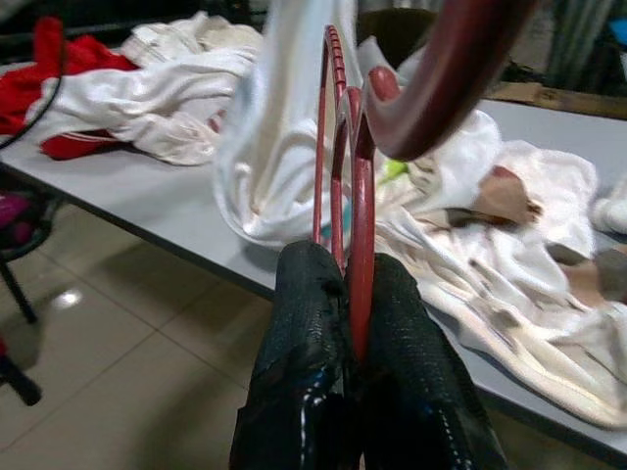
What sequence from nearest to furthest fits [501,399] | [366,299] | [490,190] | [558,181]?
[366,299] → [501,399] → [490,190] → [558,181]

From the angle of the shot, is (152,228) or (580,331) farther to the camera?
(152,228)

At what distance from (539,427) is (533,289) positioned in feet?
0.309

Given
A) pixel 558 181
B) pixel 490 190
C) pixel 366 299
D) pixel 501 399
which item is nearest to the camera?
pixel 366 299

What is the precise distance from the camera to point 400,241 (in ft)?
1.152

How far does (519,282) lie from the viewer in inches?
11.62

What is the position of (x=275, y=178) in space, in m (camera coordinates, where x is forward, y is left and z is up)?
(0.283, 0.026, 0.039)

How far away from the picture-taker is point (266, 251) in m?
0.369

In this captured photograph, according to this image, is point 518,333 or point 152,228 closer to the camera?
point 518,333

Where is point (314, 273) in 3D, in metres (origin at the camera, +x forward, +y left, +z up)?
(0.074, 0.000, -0.007)

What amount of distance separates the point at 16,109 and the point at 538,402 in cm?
74.8

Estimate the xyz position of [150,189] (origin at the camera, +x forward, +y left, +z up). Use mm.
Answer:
(474, 195, 53)

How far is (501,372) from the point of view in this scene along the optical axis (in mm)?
261

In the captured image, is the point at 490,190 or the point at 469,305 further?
the point at 490,190

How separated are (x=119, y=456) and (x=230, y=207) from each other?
2.774ft

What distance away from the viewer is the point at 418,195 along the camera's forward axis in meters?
0.373

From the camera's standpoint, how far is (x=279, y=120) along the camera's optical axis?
278mm

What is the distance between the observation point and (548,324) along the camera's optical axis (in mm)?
276

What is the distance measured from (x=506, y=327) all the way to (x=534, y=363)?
1.06 inches

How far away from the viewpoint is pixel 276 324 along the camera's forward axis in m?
0.065

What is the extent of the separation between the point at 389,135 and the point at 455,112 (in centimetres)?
1.2

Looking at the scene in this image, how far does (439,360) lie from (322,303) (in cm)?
2.0

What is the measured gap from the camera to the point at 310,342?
5.9 cm
